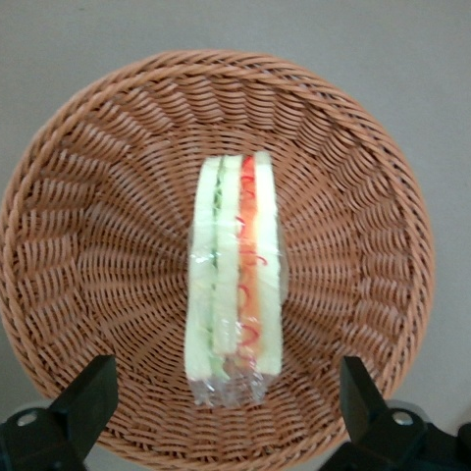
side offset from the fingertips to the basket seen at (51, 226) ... left: 134 mm
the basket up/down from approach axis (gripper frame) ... up: 45 mm
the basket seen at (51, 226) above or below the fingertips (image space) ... above
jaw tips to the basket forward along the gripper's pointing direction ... 114 mm
